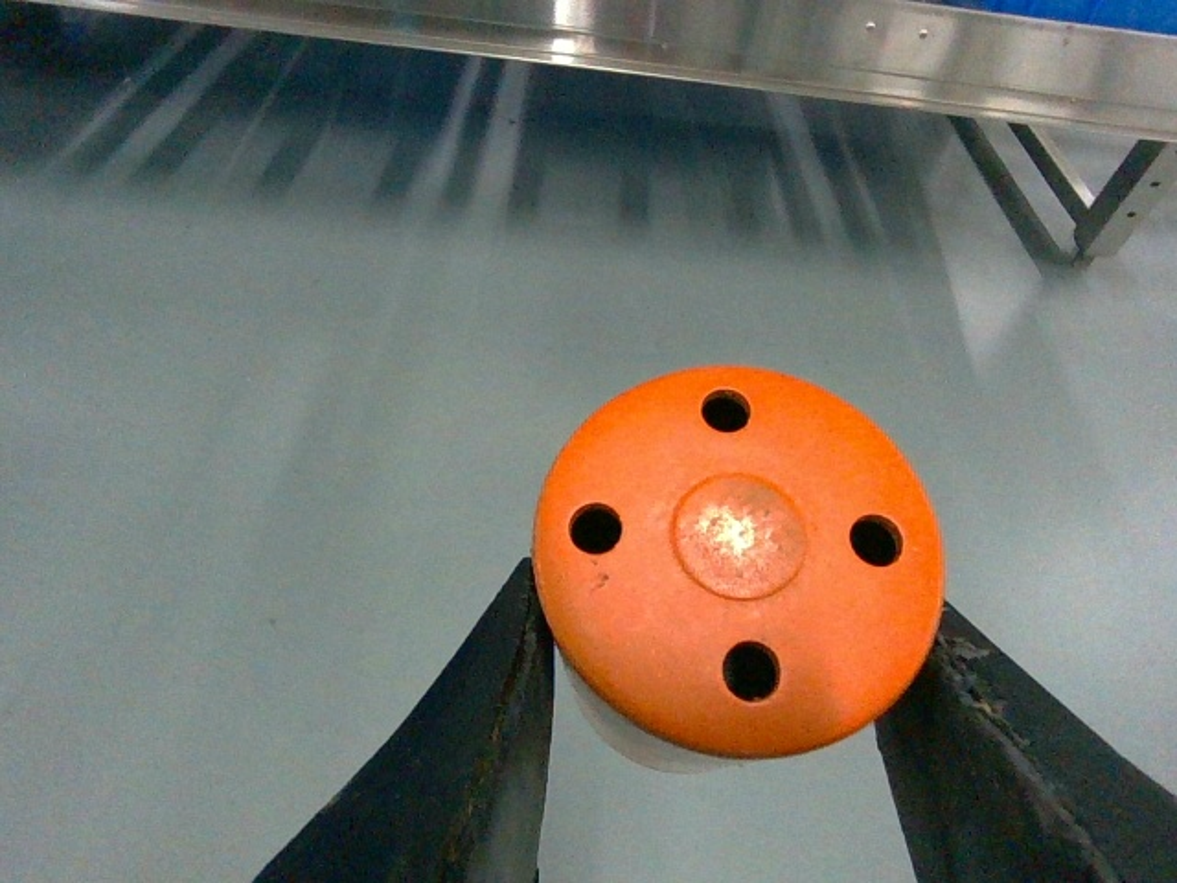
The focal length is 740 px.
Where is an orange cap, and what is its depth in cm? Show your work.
Location: (736, 552)
Edge pixels: (534, 561), (940, 561)
Apparent span = 940 - 534 = 406 px
Physical span ≈ 4.2 cm
Depth = focal length * physical span / apparent span = 740 * 4.2 / 406 = 7.7 cm
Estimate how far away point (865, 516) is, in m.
0.076
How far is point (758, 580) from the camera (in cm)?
7.3
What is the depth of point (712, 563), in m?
0.074
